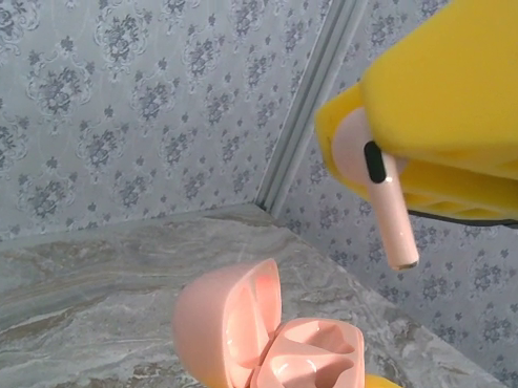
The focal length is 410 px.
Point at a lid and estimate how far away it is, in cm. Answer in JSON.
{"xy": [227, 317], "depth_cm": 7.0}
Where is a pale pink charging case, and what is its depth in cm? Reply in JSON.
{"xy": [299, 367], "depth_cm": 8.3}
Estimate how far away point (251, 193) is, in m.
0.813
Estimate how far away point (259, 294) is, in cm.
9.6
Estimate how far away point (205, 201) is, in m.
0.716
